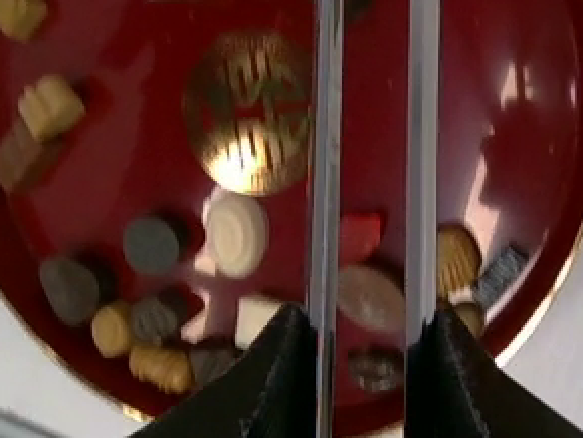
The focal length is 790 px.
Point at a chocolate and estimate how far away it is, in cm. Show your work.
Location: (149, 240)
Edge pixels: (151, 215), (151, 274)
Apparent span = 274 - 215 = 59 px
Physical span ≈ 2.7 cm
Depth = focal length * physical span / apparent span = 790 * 2.7 / 59 = 36.2 cm
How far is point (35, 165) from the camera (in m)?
0.367
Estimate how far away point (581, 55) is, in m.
0.306
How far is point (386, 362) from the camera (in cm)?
34.6
